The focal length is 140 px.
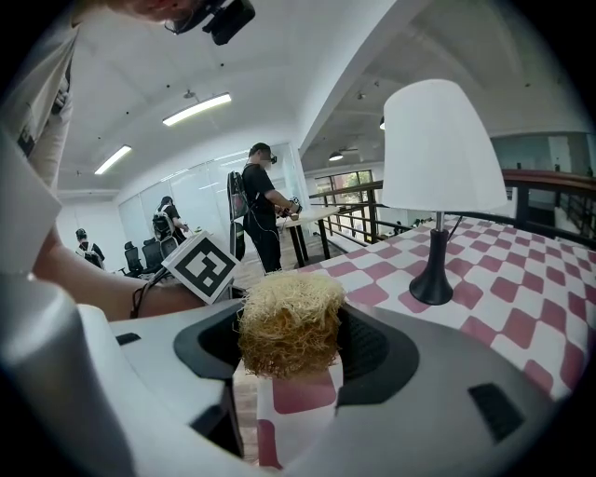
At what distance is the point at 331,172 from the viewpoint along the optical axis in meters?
6.067

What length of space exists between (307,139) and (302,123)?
34.3 cm

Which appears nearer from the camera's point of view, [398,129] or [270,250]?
[398,129]

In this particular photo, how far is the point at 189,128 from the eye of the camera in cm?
241.5

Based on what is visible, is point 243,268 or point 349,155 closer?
point 243,268

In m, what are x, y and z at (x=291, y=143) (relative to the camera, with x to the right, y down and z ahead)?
(-0.103, -2.127, 2.990)

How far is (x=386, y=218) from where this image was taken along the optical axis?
6.222 m

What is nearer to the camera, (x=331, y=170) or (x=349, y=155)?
(x=349, y=155)

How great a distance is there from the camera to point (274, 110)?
268.2 centimetres

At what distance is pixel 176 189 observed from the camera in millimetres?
2795

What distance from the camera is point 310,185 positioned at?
6245 mm

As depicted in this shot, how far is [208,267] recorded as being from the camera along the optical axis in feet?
0.495

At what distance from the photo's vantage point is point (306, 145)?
288.7cm

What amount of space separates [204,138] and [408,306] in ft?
13.611

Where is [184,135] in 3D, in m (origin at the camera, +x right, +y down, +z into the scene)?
(-2.672, -2.388, 2.458)

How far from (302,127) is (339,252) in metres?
2.546

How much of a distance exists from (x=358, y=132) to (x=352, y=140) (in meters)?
0.417

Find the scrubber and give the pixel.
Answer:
(288, 321)
